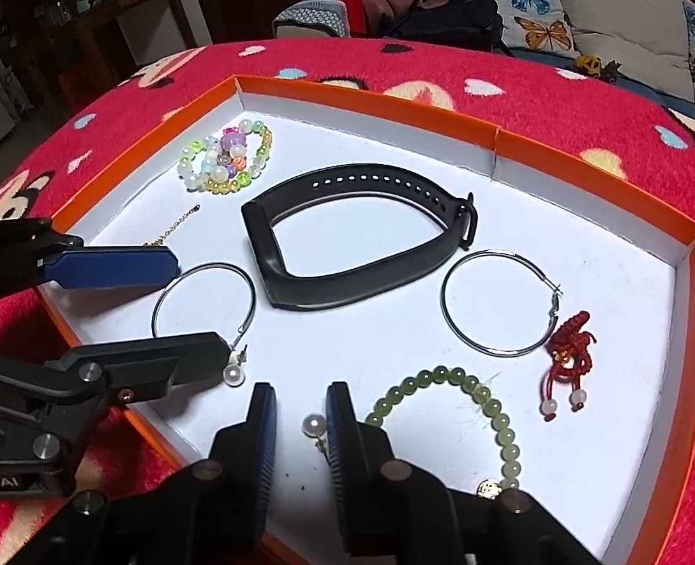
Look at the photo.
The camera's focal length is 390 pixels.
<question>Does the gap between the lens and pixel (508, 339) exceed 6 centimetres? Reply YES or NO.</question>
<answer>YES.</answer>
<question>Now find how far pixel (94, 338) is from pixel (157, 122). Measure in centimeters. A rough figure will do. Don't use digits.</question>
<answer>Twenty-two centimetres.</answer>
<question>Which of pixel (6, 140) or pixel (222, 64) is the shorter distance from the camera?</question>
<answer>Pixel (222, 64).</answer>
